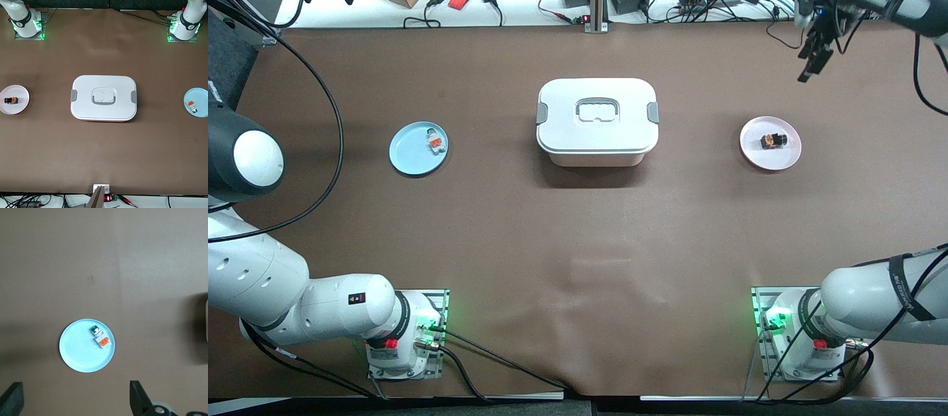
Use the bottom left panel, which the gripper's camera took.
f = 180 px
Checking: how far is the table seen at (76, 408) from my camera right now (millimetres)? 630 millimetres.
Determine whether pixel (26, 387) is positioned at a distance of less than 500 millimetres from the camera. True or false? False.
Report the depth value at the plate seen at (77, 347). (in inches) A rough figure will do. 24 inches.
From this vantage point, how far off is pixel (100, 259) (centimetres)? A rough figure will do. 58 centimetres.
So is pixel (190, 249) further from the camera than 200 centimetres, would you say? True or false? False.
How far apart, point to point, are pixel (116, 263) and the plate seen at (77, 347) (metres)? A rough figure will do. 0.31 metres.
